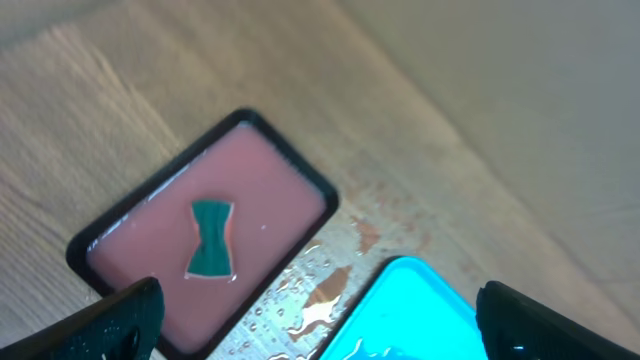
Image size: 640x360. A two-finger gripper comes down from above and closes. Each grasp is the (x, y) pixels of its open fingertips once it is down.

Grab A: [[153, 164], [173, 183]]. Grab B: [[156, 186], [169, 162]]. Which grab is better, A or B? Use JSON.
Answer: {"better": "A", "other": "too_narrow"}

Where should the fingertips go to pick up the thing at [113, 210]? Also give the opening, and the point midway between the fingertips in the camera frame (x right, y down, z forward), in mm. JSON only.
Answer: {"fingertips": [[137, 177], [156, 195]], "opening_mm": 31, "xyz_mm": [-210, 7, 391]}

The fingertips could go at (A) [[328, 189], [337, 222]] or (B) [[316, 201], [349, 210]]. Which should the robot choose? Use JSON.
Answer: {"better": "B", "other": "slips"}

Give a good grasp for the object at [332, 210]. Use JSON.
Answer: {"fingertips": [[321, 207], [338, 218]]}

